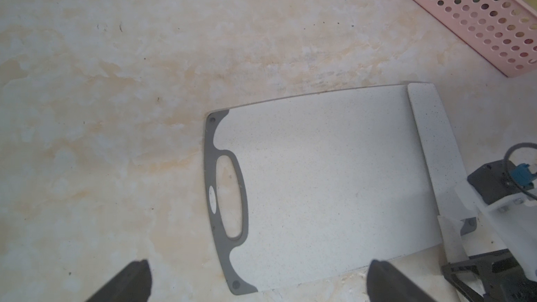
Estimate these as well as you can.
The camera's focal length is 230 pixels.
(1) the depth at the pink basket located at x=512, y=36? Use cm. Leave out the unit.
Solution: 32.6
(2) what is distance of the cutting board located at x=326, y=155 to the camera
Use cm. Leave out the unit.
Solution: 29.4
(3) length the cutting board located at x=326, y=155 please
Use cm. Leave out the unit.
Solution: 28.8
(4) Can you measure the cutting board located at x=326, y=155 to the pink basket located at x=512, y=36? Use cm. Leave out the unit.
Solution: 31.3
